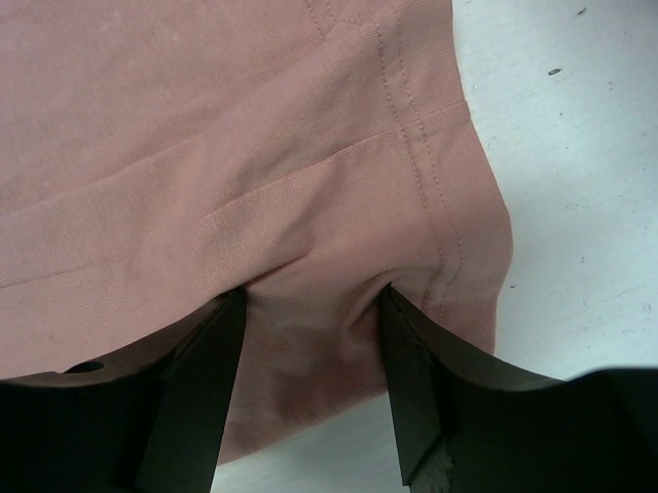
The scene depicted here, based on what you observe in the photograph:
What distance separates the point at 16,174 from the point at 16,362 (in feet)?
0.237

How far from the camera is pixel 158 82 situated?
14.5 centimetres

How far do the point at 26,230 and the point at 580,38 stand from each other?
21.5 centimetres

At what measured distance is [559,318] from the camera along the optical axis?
150 mm

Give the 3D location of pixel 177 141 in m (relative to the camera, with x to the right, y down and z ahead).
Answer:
(-0.056, -0.041, 0.146)

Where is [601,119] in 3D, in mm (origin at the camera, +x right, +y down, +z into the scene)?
(98, -48, 144)

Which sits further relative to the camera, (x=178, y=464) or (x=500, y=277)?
(x=500, y=277)

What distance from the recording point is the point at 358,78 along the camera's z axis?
138 millimetres

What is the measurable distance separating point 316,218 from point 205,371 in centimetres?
6.6

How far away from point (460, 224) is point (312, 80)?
0.072 metres

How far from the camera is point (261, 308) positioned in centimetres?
14.7

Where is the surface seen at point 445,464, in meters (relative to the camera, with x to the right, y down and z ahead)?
(0.020, 0.037, 0.070)

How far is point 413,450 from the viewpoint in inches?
3.64

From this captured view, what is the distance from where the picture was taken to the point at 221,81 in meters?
0.145

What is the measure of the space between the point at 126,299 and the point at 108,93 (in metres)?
0.076

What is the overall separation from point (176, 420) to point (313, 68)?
11.5 cm

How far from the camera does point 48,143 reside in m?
0.148

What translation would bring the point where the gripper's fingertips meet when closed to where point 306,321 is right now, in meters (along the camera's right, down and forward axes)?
(-0.002, 0.009, -0.003)

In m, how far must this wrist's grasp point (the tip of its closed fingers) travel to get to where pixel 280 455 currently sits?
0.065

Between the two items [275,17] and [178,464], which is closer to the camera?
[178,464]

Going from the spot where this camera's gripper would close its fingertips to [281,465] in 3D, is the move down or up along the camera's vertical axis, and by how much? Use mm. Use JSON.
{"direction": "down", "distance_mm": 68}

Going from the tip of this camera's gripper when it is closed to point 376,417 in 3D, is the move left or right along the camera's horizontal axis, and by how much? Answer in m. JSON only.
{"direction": "right", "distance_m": 0.025}

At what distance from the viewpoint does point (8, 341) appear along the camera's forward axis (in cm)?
15.4

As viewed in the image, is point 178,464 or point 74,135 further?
point 74,135

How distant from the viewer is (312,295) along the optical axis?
144 mm
